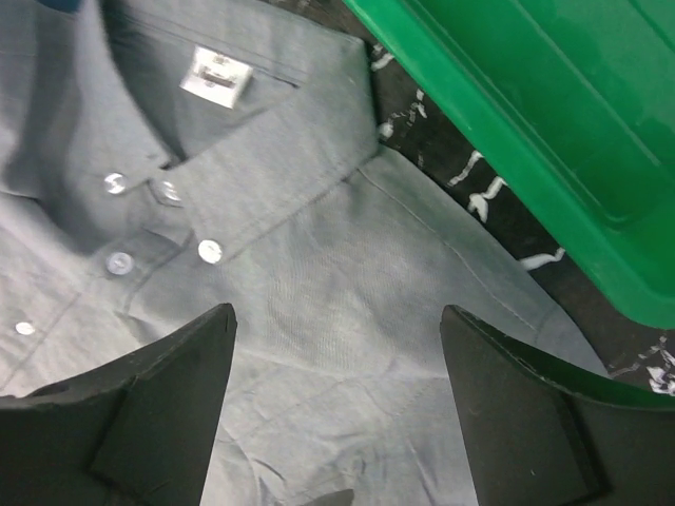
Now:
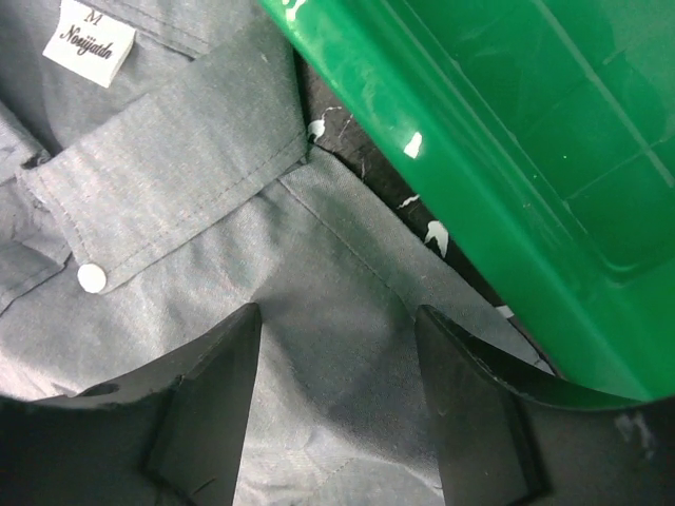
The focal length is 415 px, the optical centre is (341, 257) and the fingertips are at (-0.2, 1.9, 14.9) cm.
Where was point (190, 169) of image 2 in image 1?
[295, 161]
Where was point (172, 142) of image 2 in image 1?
[284, 142]
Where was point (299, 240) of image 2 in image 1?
[374, 210]
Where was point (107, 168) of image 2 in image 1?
[232, 164]
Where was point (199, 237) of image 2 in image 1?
[297, 214]
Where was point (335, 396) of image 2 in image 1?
[408, 333]
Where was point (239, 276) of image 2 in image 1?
[327, 241]
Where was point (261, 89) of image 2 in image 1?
[349, 102]
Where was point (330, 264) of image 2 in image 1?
[398, 224]
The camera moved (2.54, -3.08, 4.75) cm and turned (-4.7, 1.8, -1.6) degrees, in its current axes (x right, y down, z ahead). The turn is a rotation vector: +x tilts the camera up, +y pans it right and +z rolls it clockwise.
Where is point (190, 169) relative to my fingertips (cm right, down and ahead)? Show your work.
Same point in image 1: (295, 161)
Lens distortion: small
With the camera's turn undone = (295, 161) rotated by (4.7, -1.8, 1.6) degrees = (284, 122)
Disparity in x = 284 - 190 = 94 px
Pixels from centre = 284 - 341 = -57 px
Depth = (focal length × move right - pixels from centre × move ahead) / disparity = (415 × 2.54 - (-57) × 4.75) / 94 = (1054.1 - (-270.75)) / 94 = 1324.85 / 94 = 14.1 cm
Right of the camera = (x - centre x) × depth / focal length = (190 - 341) × 14.1 / 415 = -5.1 cm
Down from the camera = (y - centre y) × depth / focal length = (169 - 257) × 14.1 / 415 = -3.0 cm
From the fingertips = (right, down, depth) - fingertips = (-5.1, -3.0, 14.1) - (-0.2, 1.9, 14.9) = (-4.9, -4.9, -0.8) cm
Would the fingertips close on that exact spot? no
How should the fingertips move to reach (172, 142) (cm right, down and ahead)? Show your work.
Same point in image 1: (284, 142)
Lens distortion: small
With the camera's turn undone = (284, 142) rotated by (4.7, -1.8, 1.6) degrees = (273, 102)
Disparity in x = 273 - 172 = 101 px
Pixels from centre = 273 - 341 = -68 px
Depth = (focal length × move right - pixels from centre × move ahead) / disparity = (415 × 2.54 - (-68) × 4.75) / 101 = (1054.1 - (-323)) / 101 = 1377.1 / 101 = 13.6 cm
Right of the camera = (x - centre x) × depth / focal length = (172 - 341) × 13.6 / 415 = -5.5 cm
Down from the camera = (y - centre y) × depth / focal length = (142 - 257) × 13.6 / 415 = -3.8 cm
From the fingertips = (right, down, depth) - fingertips = (-5.5, -3.8, 13.6) - (-0.2, 1.9, 14.9) = (-5.3, -5.7, -1.3) cm
Would the fingertips close on that exact spot? no
